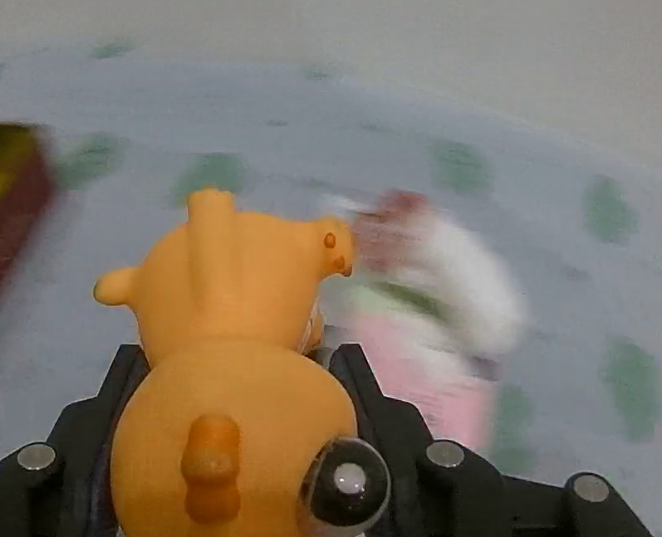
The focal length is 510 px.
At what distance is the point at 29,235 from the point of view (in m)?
0.286

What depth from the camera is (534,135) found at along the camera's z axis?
1.324 feet

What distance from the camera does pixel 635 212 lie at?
1.187ft

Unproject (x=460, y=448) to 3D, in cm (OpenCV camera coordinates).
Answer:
(2.4, 3.2, 8.6)

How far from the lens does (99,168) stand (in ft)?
1.113

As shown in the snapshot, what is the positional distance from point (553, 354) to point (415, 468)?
0.225 metres

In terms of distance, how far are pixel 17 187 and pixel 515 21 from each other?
378 millimetres

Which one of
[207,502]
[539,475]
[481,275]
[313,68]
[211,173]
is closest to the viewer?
[207,502]

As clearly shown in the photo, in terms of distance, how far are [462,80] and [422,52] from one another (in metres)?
0.041

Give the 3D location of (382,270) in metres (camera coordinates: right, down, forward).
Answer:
(0.024, 0.001, 0.239)

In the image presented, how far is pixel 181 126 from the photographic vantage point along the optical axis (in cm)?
37.8

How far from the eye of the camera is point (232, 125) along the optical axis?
1.262 ft

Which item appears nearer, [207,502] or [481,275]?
[207,502]

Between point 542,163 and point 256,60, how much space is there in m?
0.269

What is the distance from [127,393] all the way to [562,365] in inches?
9.96

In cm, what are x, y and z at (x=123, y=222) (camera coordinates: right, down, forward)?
(-13.2, -2.8, 30.9)

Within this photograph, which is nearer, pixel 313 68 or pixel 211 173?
pixel 211 173

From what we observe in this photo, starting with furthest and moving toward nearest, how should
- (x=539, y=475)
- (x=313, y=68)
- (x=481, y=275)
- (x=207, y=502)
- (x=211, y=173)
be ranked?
(x=313, y=68)
(x=211, y=173)
(x=481, y=275)
(x=539, y=475)
(x=207, y=502)

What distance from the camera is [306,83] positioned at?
42.5 cm

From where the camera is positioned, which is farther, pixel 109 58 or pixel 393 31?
pixel 109 58

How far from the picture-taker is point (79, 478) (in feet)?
0.228

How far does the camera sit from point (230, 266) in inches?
3.68

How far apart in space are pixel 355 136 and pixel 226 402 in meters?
0.335
